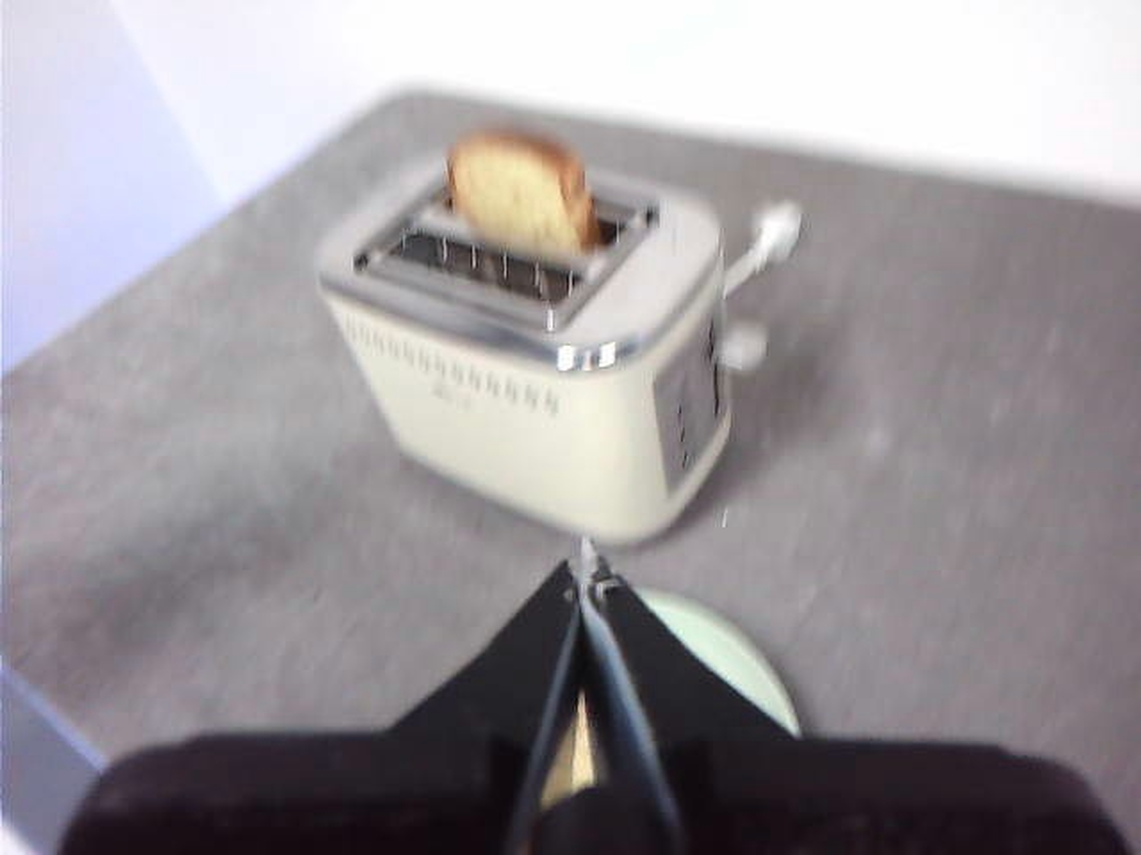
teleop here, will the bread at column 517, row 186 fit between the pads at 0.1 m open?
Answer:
yes
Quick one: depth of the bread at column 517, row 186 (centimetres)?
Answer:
~49.3 cm
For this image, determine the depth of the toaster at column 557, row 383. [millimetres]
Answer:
~432 mm
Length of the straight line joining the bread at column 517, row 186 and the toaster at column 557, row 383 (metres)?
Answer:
~0.141 m
